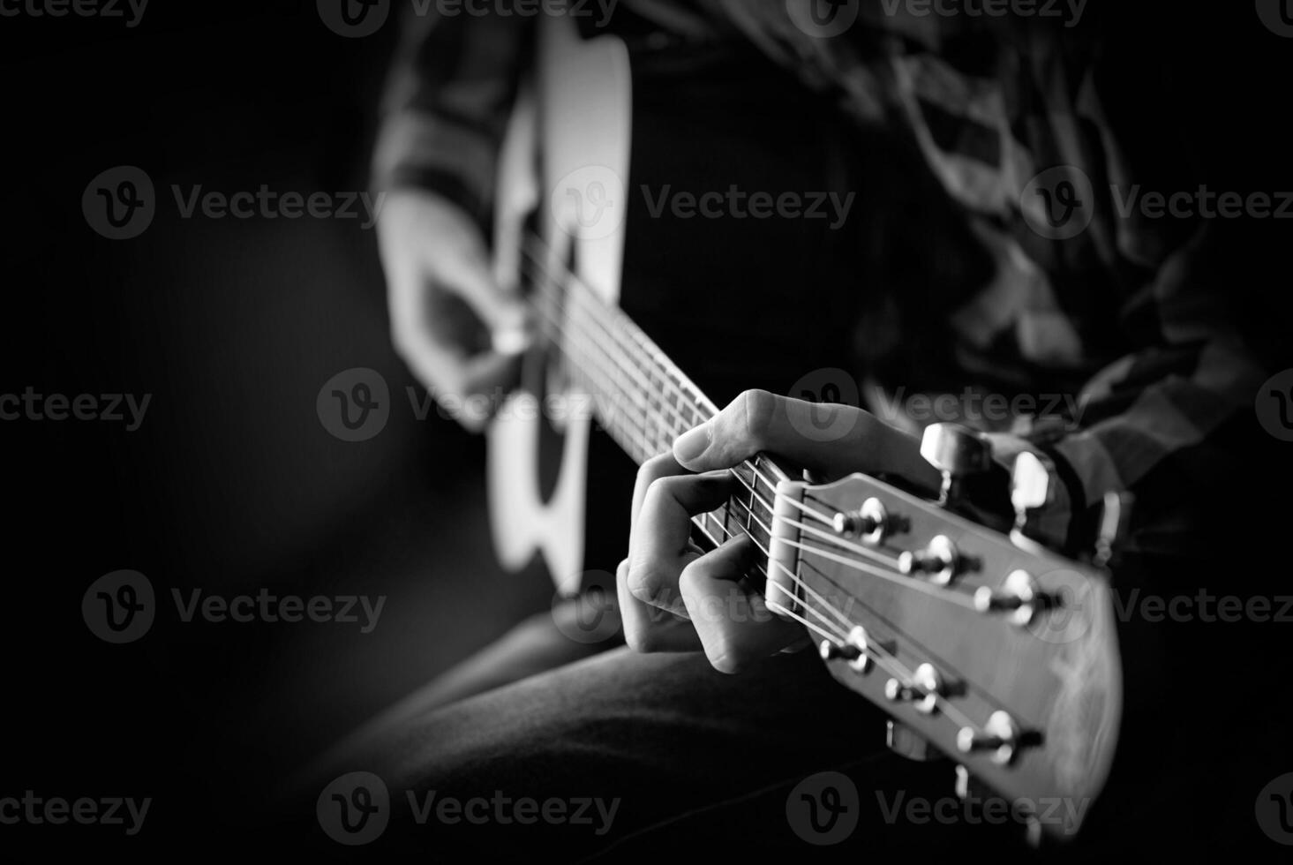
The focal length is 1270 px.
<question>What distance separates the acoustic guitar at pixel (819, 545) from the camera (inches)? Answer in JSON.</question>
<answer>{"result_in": 32}</answer>
